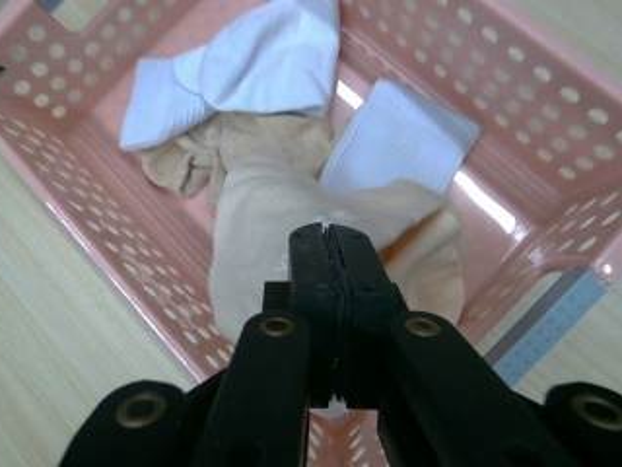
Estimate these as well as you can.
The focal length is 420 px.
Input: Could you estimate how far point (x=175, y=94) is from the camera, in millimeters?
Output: Around 265 mm
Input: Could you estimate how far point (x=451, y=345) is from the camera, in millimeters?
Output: Around 68 mm
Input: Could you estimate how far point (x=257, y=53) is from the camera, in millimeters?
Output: Around 259 mm
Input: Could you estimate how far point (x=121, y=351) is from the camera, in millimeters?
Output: Around 265 mm
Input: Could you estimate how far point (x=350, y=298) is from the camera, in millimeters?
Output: Around 80 mm
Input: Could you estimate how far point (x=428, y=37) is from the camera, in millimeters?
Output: Around 237 mm
